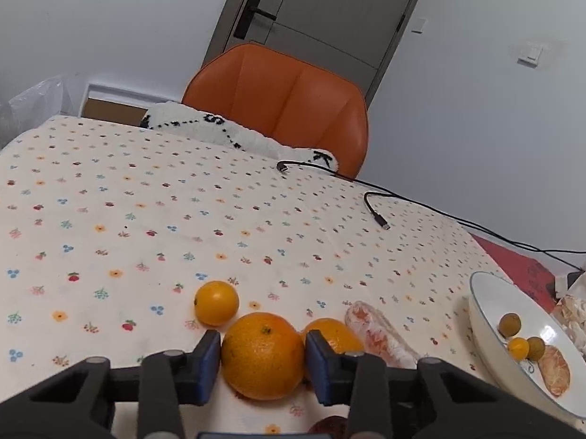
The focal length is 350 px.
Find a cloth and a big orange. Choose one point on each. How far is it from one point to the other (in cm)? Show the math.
Cloth: at (169, 117), depth ~ 73.7 cm
Big orange: at (261, 349), depth ~ 14.6 cm
Difference across the image ~ 41.6 cm
Depth difference = 73.7 - 14.6 = 59.1 cm
Distance = sqrt(difference across the image**2 + depth difference**2) = sqrt(41.6**2 + 59.1**2) = 72.3 cm
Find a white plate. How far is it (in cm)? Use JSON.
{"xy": [495, 296], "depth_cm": 33.4}
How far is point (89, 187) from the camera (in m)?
0.258
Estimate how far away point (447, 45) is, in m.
1.197
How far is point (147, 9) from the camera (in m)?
1.182
